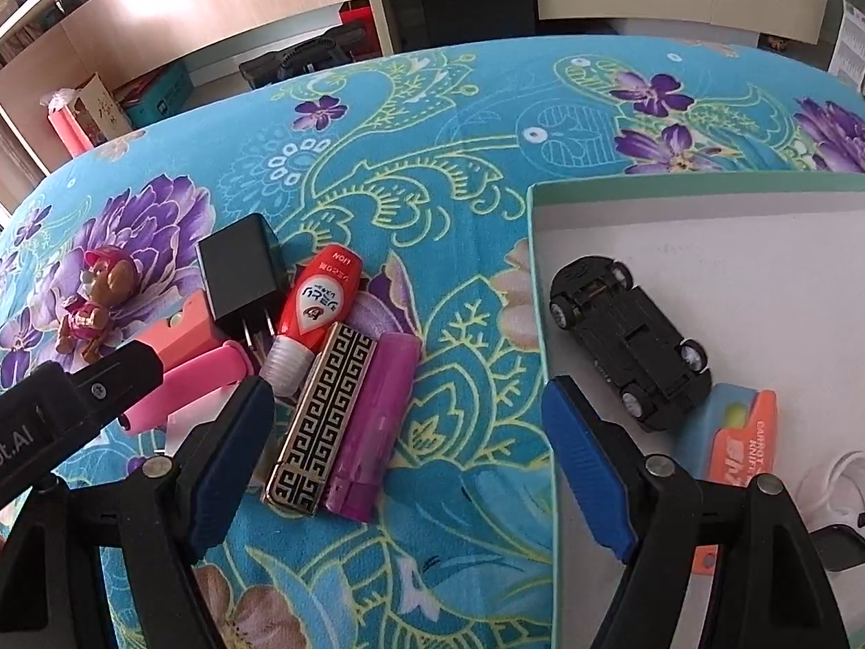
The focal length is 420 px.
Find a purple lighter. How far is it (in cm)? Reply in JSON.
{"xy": [385, 388], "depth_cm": 16.3}
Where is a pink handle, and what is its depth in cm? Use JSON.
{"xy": [221, 367], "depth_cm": 16.0}
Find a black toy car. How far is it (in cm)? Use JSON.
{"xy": [656, 370], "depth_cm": 12.2}
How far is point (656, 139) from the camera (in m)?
0.221
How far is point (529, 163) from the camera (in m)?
0.230
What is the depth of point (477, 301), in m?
0.186
